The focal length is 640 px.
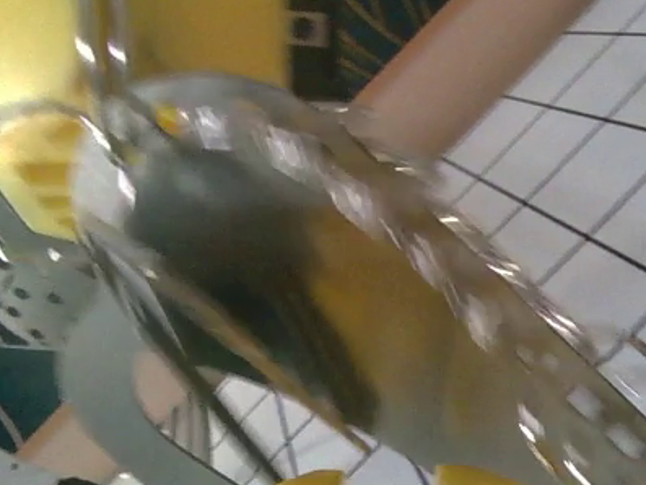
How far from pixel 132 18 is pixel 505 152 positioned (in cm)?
60.2

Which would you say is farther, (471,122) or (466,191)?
(471,122)

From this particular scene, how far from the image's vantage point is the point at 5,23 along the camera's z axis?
85mm

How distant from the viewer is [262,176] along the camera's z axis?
0.266 feet

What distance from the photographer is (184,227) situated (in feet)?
0.279

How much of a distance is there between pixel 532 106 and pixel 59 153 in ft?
2.090

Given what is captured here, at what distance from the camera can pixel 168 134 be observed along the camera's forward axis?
0.081m

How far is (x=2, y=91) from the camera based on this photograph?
0.285 feet

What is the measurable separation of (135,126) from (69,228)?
0.135ft

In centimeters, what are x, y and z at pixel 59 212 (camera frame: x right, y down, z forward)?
(-4.2, -0.5, 10.8)

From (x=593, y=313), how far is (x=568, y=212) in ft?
0.381

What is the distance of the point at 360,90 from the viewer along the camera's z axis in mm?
763

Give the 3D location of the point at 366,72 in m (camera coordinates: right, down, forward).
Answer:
(0.053, -0.199, 0.758)

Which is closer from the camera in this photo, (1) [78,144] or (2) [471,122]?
(1) [78,144]

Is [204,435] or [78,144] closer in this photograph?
[78,144]

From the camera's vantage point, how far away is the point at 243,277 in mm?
86

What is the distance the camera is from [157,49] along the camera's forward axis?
0.267 ft

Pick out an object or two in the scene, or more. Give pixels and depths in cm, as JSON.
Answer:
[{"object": "key", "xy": [240, 266], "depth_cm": 8.6}]
